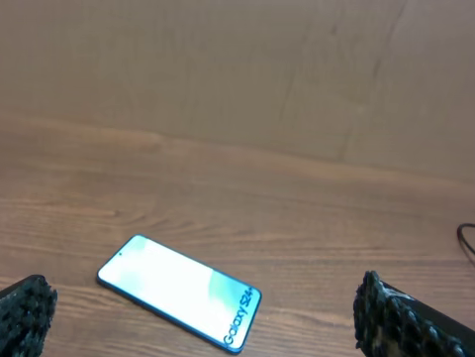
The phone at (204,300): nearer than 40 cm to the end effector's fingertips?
yes
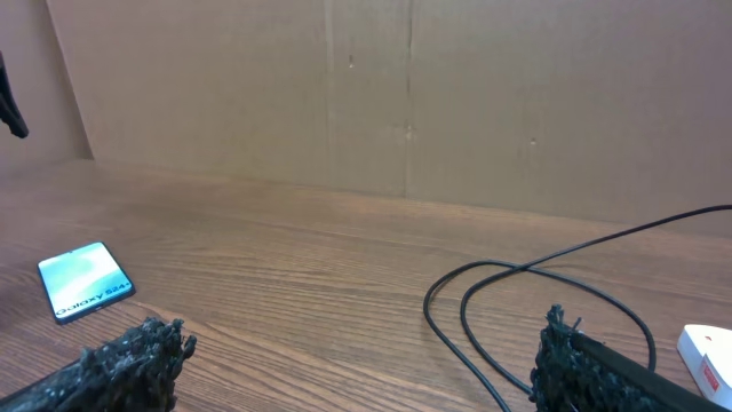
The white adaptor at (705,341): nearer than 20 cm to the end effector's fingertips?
no
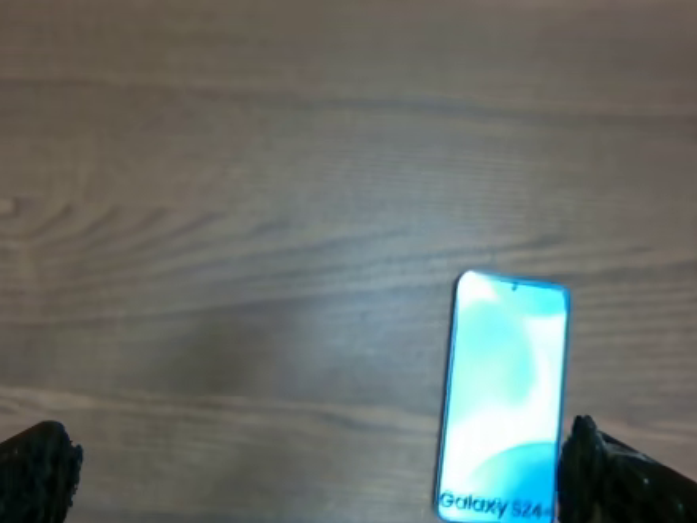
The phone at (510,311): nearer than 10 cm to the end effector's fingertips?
no
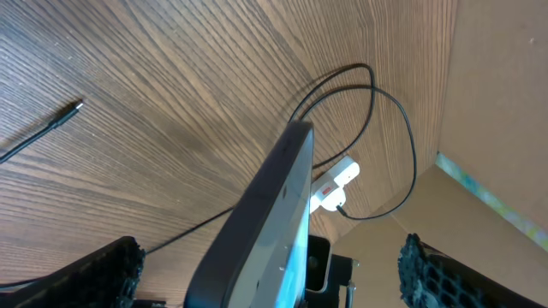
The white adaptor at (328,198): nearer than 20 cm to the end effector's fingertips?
no
